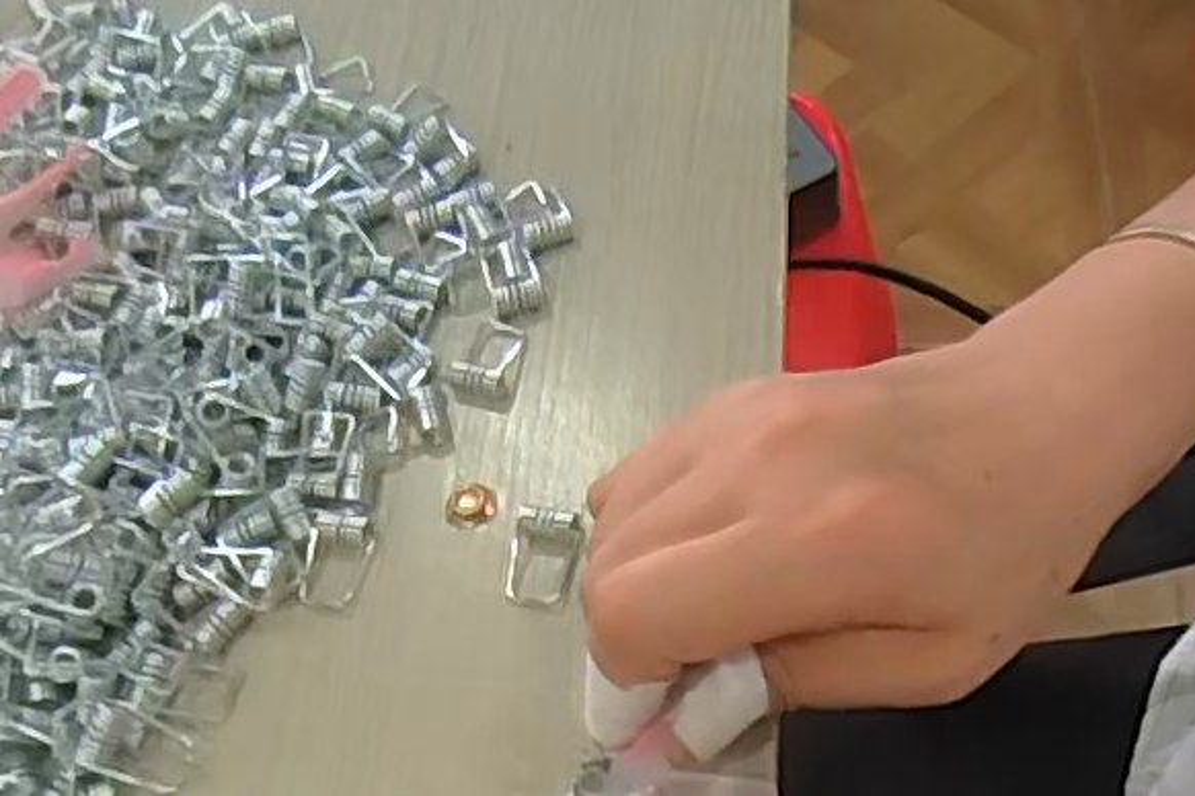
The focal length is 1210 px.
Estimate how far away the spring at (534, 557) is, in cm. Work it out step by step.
Opposite edges: (552, 507), (535, 608)
True size: about 2.4 cm
Size in pixels = sqrt((552 - 535)^2 + (608 - 507)^2) = 102 px
Distance = focal length * true size / size in pixels = 1210 * 2.4 / 102 = 28.5 cm
